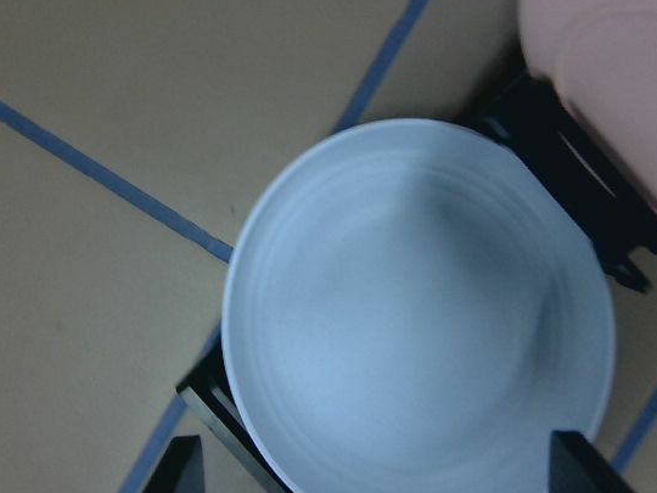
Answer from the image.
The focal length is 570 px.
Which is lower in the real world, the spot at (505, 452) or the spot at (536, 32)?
the spot at (505, 452)
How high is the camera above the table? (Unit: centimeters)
approx. 33.0 cm
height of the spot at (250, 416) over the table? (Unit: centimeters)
approx. 5.6 cm
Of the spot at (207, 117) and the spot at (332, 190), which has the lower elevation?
the spot at (207, 117)
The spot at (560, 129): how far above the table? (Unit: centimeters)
approx. 6.8 cm
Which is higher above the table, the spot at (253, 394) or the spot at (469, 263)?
the spot at (253, 394)
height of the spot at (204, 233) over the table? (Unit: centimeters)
approx. 0.0 cm
